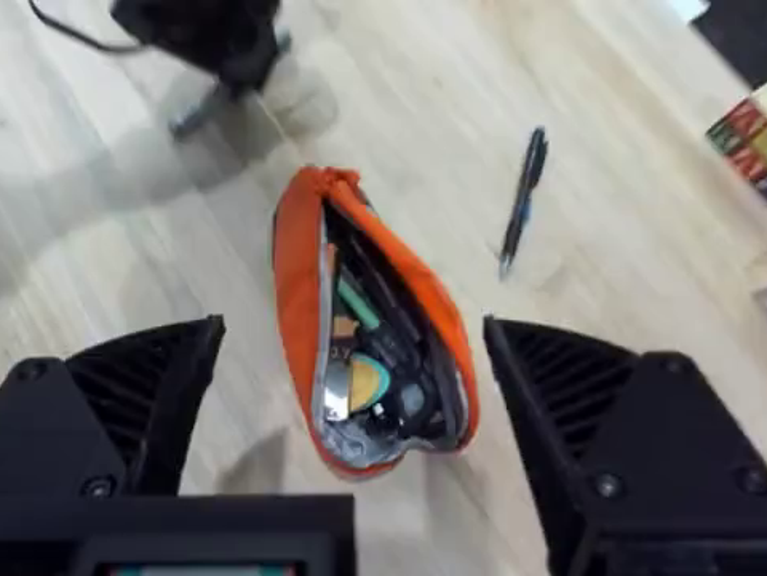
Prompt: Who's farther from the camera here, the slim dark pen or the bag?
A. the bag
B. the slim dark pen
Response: B.

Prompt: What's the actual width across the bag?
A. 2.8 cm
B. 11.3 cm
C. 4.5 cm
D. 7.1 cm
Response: B.

